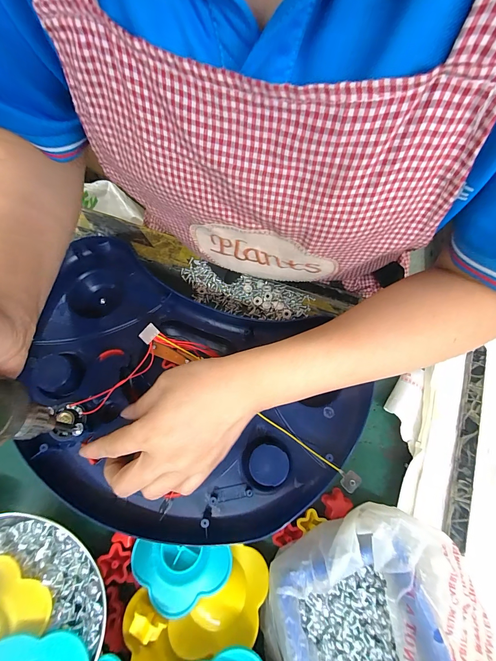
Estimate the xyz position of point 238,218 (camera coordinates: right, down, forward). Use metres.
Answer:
(-0.007, -0.080, 0.209)

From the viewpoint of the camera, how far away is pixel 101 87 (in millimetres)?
170

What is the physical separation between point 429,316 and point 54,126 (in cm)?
31.7

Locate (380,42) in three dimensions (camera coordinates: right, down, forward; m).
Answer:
(0.052, -0.113, 0.116)

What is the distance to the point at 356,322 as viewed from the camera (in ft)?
0.725

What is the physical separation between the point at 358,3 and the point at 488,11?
0.045 m

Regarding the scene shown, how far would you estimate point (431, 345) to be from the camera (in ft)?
0.687

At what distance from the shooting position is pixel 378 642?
20.9 centimetres

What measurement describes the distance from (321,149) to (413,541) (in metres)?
0.254

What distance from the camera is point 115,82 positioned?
0.540ft

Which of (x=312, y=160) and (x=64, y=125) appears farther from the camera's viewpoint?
(x=64, y=125)

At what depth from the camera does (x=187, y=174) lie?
190 millimetres

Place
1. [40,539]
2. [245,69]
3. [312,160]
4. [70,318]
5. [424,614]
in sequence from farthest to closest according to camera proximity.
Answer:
1. [70,318]
2. [40,539]
3. [424,614]
4. [312,160]
5. [245,69]

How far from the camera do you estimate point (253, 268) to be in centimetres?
29.2

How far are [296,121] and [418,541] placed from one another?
271 mm

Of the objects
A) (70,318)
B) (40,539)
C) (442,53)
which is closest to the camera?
(442,53)

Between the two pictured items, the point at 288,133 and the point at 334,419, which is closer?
the point at 288,133

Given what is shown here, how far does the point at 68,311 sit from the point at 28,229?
0.096 meters

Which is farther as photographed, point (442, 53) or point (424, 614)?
point (424, 614)

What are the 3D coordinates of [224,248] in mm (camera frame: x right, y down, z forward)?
(-22, -76, 269)

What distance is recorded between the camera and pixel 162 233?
376 millimetres

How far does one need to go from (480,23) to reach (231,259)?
208 mm

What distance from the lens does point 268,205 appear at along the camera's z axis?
184mm
